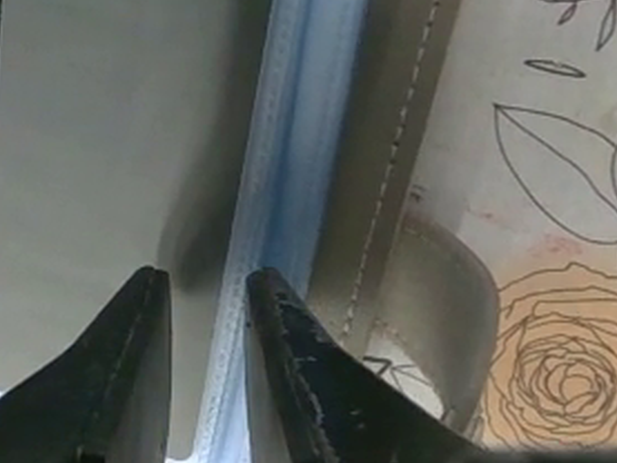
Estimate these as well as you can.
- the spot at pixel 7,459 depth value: 2.9 in
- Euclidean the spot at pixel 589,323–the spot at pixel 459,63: 1.7 in
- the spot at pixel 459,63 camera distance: 5.4 in
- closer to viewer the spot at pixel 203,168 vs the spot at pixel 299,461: The spot at pixel 299,461
